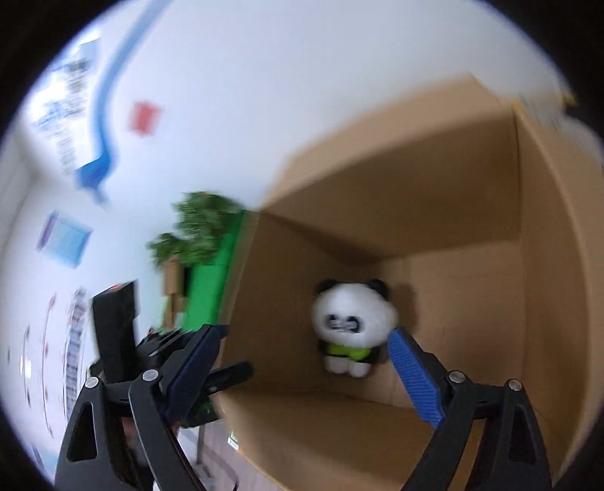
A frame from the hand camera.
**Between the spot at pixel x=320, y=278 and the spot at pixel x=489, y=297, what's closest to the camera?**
The spot at pixel x=489, y=297.

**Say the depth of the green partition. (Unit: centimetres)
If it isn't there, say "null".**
~109.5 cm.

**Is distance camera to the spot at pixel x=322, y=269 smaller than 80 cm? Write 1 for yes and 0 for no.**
1

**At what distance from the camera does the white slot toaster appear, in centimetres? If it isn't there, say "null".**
null

